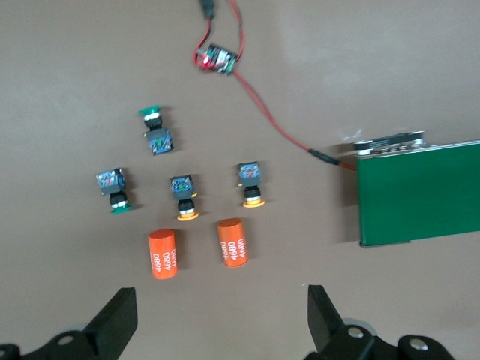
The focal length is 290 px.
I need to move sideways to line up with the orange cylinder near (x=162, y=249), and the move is 133 millimeters to the left.
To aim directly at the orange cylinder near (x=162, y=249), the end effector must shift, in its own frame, down.
